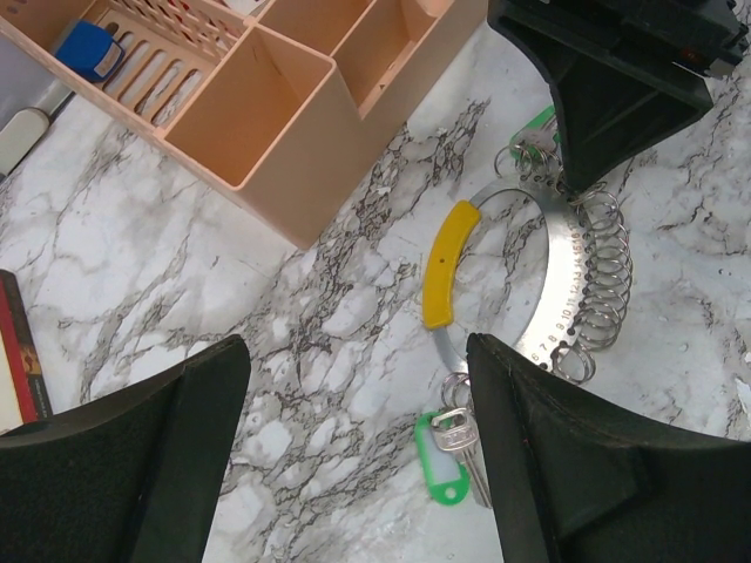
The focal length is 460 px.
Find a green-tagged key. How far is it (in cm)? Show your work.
Pixel: (447, 477)
Edge pixels: (418, 420), (458, 502)
Span in the image = sqrt((458 - 418)**2 + (502 - 420)**2) = 91 px
Physical span ~ 4.7 cm
Distance = focal length * physical span / span in the image = 460 * 4.7 / 91 = 23.8 cm
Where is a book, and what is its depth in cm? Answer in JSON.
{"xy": [25, 399], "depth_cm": 31.4}
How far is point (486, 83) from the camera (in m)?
0.307
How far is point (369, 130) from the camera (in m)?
0.286
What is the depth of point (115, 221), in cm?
35.5
